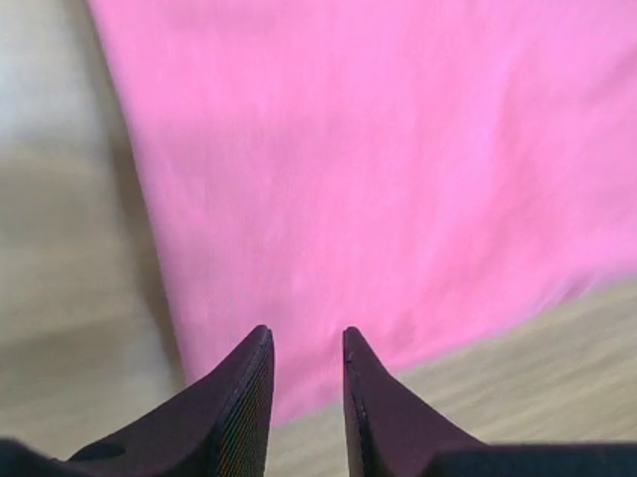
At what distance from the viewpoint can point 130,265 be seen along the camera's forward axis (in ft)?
0.615

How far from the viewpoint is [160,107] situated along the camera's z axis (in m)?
0.185

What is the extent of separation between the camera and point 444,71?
22.9 cm

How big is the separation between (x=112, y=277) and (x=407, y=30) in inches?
5.37

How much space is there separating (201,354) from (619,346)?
232mm

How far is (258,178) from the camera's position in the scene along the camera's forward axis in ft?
0.662

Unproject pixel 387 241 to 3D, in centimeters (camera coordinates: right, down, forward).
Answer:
(2.7, 0.1, 22.8)

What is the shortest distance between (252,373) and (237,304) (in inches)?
3.64

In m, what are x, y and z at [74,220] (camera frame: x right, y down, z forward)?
(-0.073, -0.005, 0.178)

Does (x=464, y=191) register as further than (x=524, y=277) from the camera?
No

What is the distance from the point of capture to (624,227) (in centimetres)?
29.2

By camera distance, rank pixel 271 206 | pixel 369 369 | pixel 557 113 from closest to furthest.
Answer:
1. pixel 369 369
2. pixel 271 206
3. pixel 557 113

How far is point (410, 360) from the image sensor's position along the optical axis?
0.241 metres

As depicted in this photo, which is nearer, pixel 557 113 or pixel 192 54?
pixel 192 54

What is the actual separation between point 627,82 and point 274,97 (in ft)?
0.592

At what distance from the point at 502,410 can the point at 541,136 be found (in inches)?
5.02

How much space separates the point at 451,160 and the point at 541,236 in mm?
65

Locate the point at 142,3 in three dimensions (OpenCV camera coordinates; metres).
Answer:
(-0.052, -0.070, 0.179)

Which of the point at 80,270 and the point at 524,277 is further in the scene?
the point at 524,277

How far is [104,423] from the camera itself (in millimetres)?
190

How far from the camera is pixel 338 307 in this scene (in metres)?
0.219

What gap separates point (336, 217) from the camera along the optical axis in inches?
8.51

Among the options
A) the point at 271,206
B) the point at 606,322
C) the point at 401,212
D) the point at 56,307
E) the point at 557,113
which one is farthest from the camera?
the point at 606,322
